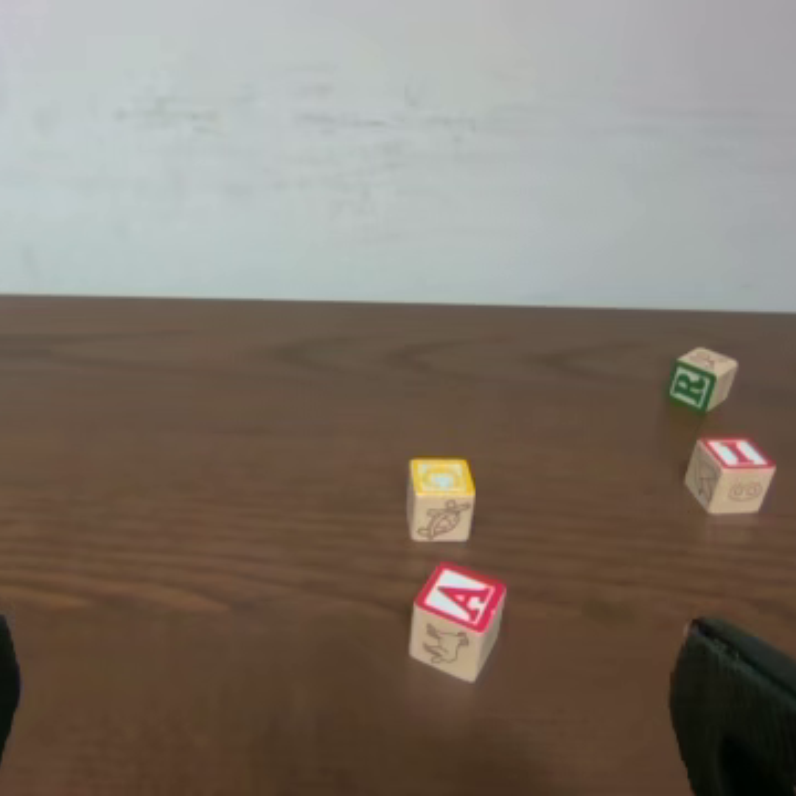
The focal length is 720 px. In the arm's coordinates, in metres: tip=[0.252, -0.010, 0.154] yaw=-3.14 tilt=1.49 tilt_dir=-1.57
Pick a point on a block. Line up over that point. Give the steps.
Block: pixel (458, 606)
Going straight down, the gripper lands: below the image
Error right in the image ≈ 0.051 m
Error up in the image ≈ 0.139 m
Image right, in the arm's axes = (cos(yaw), sin(yaw)) = (cos(-3.14), sin(-3.14)) = (-1.000, -0.002)
Image up, in the arm's axes = (-sin(yaw), cos(yaw)) = (0.002, -1.000)
Move = error right × image right + error up × image up = 0.051 × (-1.000, -0.002) + 0.139 × (0.002, -1.000) = (-0.051, -0.139) m
Target = tip + move = (0.252, -0.010) + (-0.051, -0.139) = (0.201, -0.149) m
Length of the move = √((-0.051)² + (-0.139)²) = 0.148 m
Lined up before moving (within 0.02 m)? 0.148 ≥ 0.02, so no
